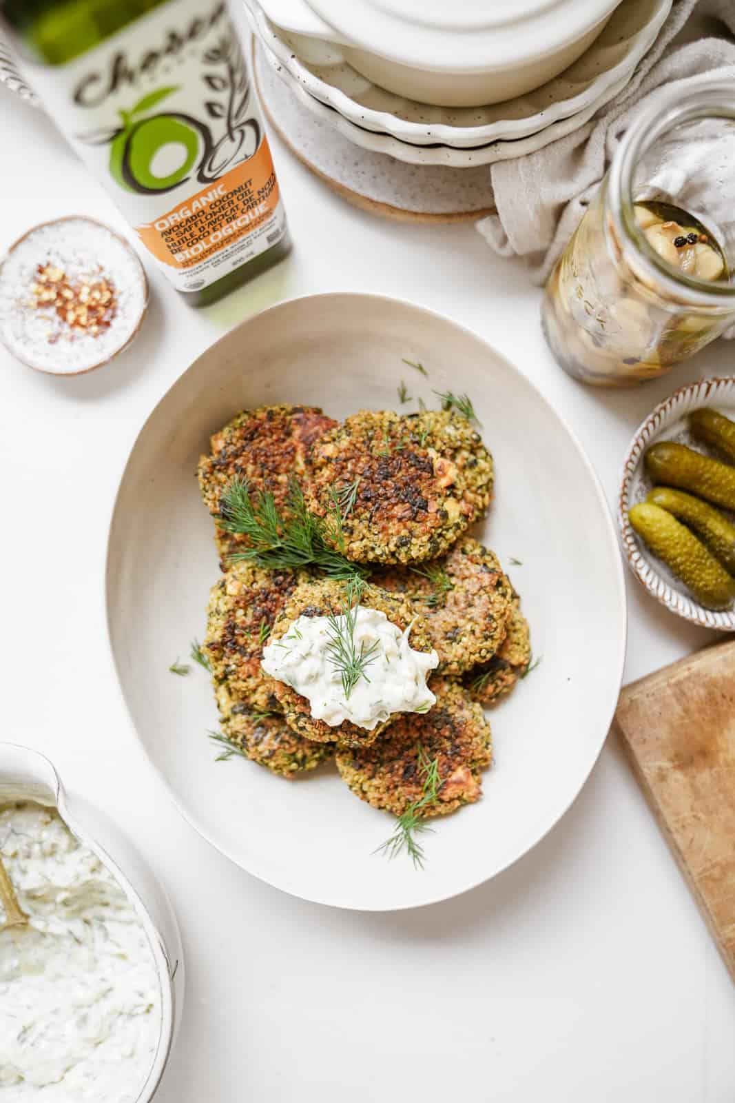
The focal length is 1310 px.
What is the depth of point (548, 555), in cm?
58.6
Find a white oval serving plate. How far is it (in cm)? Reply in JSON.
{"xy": [517, 527], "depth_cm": 59.0}
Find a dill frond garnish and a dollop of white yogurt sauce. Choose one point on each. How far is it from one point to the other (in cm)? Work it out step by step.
Dill frond garnish: pixel (286, 531), depth: about 56.9 cm
Dollop of white yogurt sauce: pixel (371, 687), depth: about 52.8 cm
Offset across the image: about 7.3 cm
Depth offset = 56.9 - 52.8 = 4.1 cm
Total distance = sqrt(offset across the image^2 + depth offset^2) = sqrt(7.3^2 + 4.1^2) = 8.4 cm
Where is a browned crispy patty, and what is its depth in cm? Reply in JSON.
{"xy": [401, 483], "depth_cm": 56.1}
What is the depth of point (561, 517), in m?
0.578
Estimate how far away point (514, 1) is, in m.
0.482
